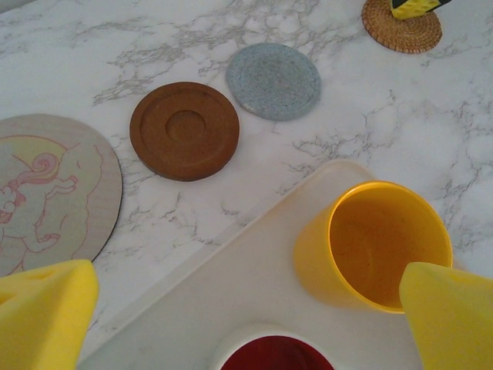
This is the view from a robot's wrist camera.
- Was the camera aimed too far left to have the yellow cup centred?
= yes
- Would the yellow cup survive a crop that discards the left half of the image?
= yes
